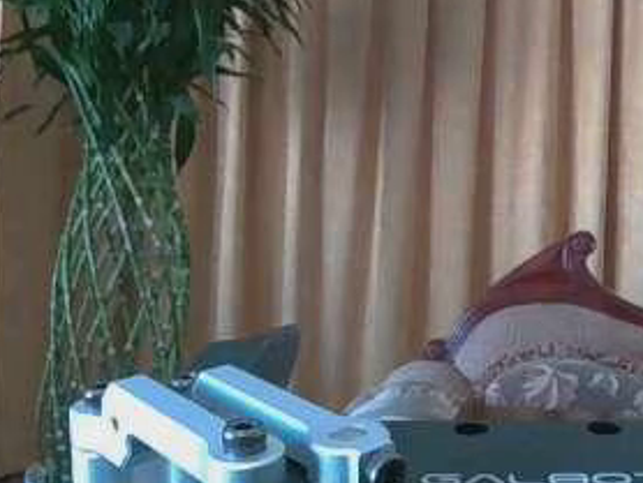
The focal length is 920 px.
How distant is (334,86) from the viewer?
2.672m

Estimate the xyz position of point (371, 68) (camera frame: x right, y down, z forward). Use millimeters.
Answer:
(145, -506, 2638)

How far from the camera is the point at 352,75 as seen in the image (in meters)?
2.654

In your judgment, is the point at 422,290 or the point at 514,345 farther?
the point at 422,290

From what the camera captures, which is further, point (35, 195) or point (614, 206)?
point (35, 195)

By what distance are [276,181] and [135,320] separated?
2.208ft

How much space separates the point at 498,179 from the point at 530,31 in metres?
0.435

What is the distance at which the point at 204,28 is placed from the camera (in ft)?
6.465

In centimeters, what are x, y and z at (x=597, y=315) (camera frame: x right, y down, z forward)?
(60.4, 16.5, 196.1)

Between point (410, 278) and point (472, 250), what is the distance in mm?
204

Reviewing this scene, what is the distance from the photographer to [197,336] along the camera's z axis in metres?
2.720

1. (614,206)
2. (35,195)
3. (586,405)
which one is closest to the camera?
(586,405)

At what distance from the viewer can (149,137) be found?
210.9cm

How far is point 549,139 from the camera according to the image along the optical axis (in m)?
2.503

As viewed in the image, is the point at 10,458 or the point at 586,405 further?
the point at 10,458

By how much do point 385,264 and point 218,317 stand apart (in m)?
0.512

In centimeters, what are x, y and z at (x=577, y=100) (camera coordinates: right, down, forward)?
(71.7, -39.3, 247.4)

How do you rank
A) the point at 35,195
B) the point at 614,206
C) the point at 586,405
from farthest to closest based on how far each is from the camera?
the point at 35,195
the point at 614,206
the point at 586,405

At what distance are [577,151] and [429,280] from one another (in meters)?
0.569

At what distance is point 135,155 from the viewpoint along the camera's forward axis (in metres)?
2.102

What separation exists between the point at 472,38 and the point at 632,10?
46.0cm

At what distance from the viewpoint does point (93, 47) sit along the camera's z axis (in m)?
2.024

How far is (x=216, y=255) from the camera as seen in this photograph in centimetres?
279.0
